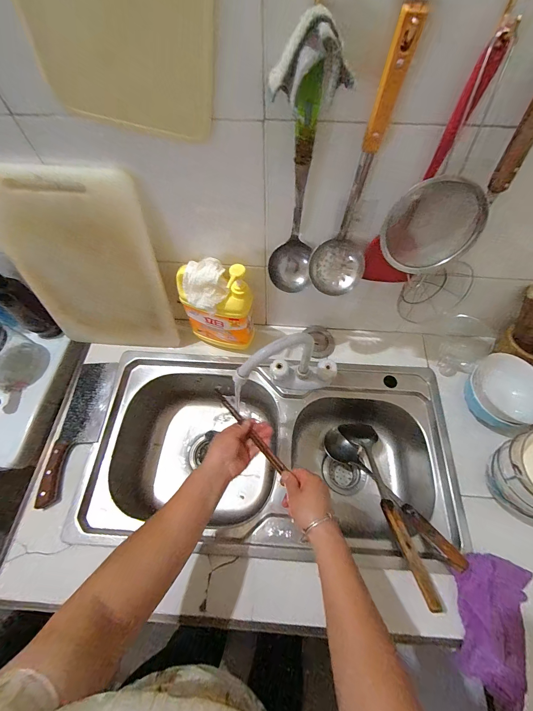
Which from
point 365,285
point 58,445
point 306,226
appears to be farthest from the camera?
point 365,285

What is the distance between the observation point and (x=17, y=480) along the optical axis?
2.168ft

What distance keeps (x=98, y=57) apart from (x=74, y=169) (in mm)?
149

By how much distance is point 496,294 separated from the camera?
66.2 centimetres

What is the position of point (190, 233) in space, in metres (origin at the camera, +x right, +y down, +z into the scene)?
(-0.144, -0.230, 0.563)

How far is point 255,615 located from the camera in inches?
19.55

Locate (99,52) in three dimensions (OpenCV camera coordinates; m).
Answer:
(-0.187, -0.340, 0.335)

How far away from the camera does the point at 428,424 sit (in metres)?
0.652

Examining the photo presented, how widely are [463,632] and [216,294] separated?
698 mm

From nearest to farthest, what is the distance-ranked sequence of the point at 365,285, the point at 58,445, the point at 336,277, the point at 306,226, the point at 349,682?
the point at 349,682 → the point at 306,226 → the point at 336,277 → the point at 58,445 → the point at 365,285

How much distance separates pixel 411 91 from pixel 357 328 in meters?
0.492

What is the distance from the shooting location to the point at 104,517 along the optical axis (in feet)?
1.936

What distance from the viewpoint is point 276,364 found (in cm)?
64.2

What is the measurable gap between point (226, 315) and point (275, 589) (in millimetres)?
500

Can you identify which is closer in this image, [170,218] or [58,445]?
[170,218]

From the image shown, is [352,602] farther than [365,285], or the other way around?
[365,285]

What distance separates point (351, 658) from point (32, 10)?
741 millimetres

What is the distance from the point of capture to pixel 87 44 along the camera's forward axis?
0.327 meters

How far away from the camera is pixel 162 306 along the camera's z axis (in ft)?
2.155

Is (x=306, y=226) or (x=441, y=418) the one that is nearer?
(x=306, y=226)

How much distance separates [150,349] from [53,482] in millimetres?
335

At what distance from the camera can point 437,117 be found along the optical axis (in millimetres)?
362

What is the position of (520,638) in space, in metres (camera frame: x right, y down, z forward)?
(0.399, 0.444, 0.469)
